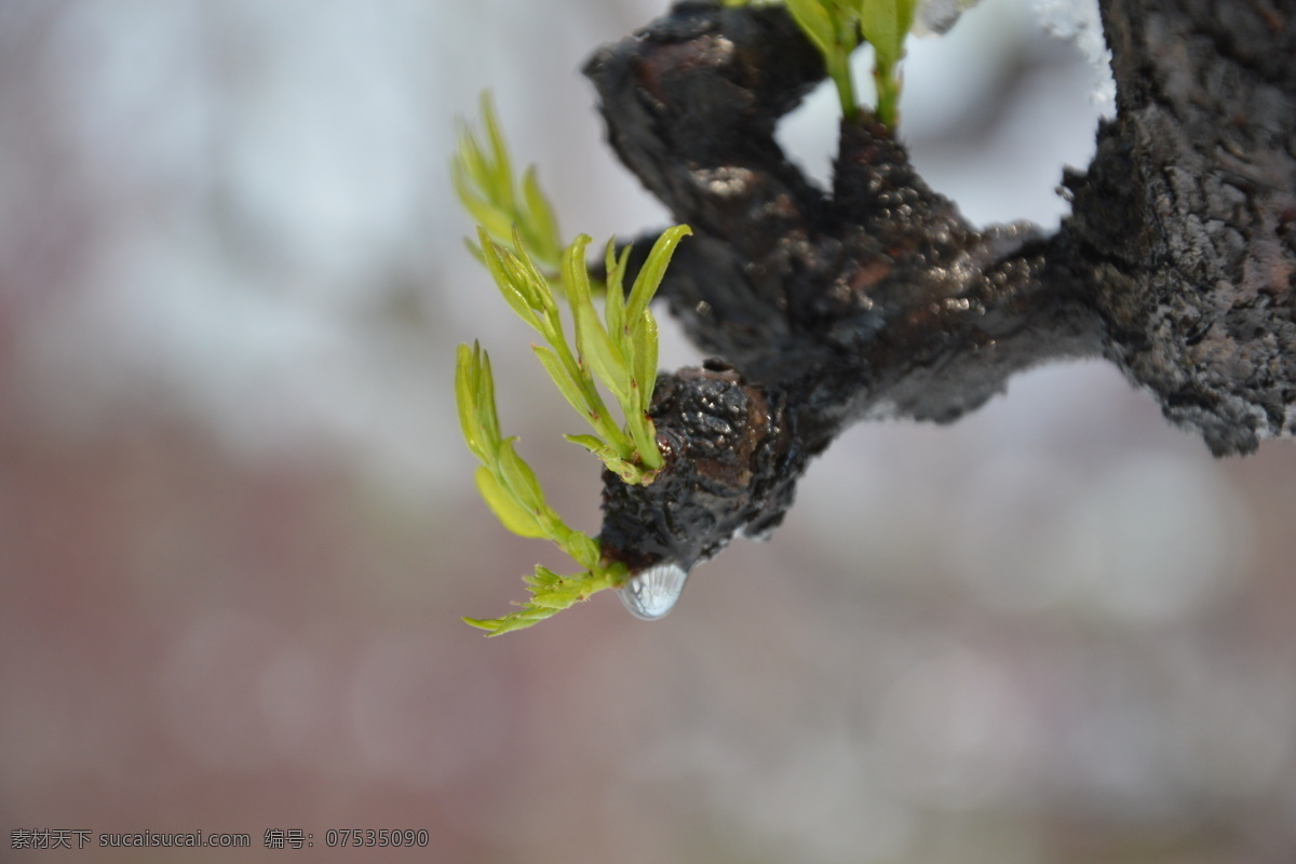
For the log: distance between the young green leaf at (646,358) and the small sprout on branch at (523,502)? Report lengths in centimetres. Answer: About 1.5cm.
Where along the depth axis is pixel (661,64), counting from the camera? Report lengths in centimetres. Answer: About 11.4cm.
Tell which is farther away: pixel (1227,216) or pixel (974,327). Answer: Pixel (974,327), I'd say.
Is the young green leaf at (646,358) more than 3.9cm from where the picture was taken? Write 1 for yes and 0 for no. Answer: 1
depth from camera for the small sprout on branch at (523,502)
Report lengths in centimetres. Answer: It's about 9.9cm away.
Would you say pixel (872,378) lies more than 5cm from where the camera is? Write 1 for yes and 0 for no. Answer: 1
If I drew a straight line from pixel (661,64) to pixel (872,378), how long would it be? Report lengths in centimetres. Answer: I'd say 3.3cm.
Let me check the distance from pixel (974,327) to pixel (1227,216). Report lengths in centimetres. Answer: roughly 2.5cm
